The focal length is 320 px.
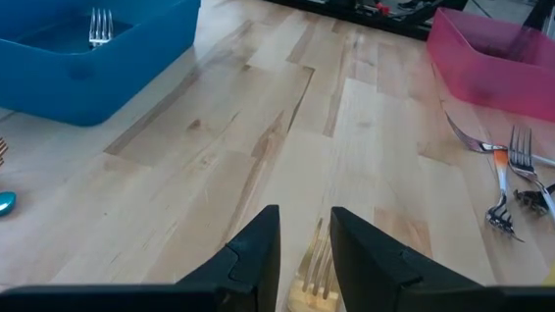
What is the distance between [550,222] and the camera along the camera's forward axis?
27.7 centimetres

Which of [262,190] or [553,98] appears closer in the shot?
[262,190]

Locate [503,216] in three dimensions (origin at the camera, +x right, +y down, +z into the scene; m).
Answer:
(0.194, 0.052, 0.269)

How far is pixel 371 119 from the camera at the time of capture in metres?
0.36

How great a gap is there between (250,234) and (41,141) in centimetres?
24.7

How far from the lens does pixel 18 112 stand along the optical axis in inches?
10.60

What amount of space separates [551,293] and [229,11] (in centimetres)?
62.5

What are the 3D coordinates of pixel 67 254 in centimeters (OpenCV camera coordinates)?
(-12.3, 5.7, 18.2)

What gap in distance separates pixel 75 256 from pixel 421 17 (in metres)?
0.71

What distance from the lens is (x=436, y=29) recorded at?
570 millimetres

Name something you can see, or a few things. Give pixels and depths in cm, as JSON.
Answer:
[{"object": "gold fork", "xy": [313, 283], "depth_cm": 19.0}]

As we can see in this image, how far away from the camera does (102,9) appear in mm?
449

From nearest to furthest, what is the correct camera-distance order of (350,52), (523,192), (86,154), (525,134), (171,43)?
(86,154)
(523,192)
(171,43)
(525,134)
(350,52)

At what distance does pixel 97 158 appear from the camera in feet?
0.80

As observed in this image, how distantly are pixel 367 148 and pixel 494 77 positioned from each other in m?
0.24

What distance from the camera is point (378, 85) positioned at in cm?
43.9

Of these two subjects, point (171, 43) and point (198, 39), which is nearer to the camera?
point (171, 43)

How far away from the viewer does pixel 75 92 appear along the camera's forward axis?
24.3 cm
